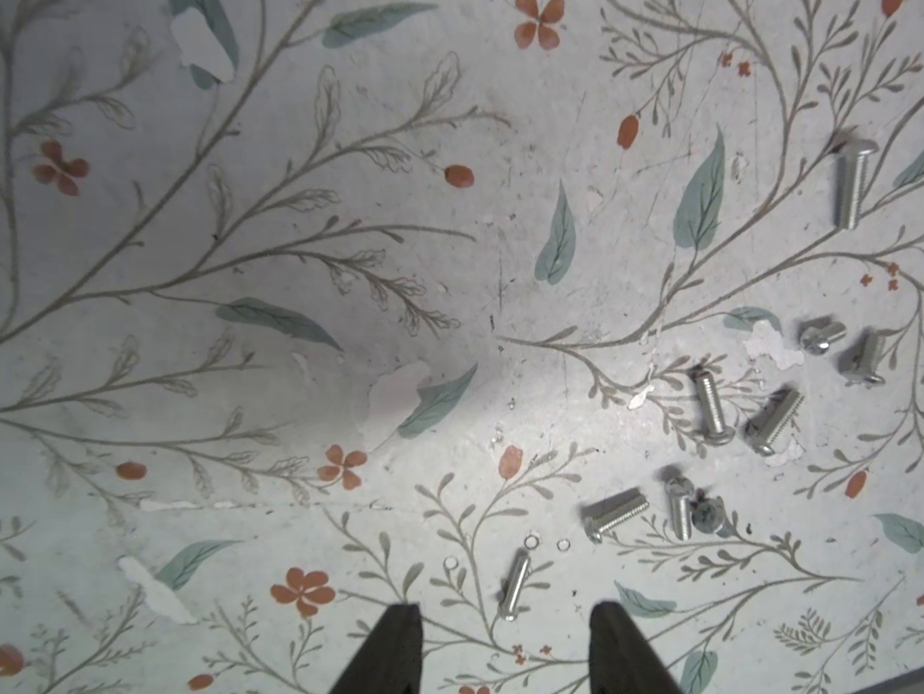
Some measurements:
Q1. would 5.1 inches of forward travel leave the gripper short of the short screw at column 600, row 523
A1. no

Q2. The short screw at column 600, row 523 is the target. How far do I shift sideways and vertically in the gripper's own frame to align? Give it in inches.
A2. 1.1 inches right, 1.1 inches down

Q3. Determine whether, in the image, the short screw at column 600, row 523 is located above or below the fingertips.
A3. above

